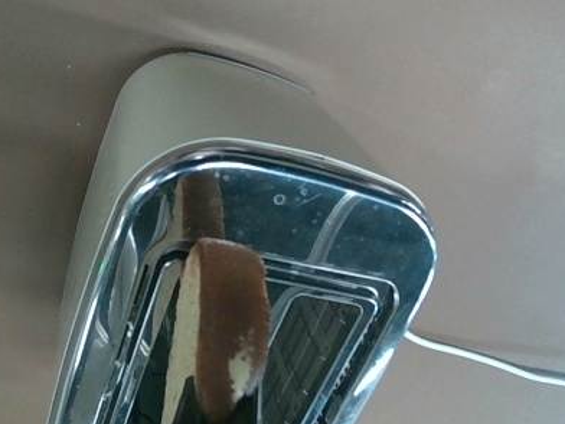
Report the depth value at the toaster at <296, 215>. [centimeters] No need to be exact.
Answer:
~23 centimeters
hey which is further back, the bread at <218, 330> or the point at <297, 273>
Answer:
the point at <297, 273>
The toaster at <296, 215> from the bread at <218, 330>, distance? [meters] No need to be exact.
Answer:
~0.09 meters
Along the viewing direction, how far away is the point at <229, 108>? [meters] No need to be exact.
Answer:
~0.27 meters
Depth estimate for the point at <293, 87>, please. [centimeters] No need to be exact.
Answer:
~39 centimeters
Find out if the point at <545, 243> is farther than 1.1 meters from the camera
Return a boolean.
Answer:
false
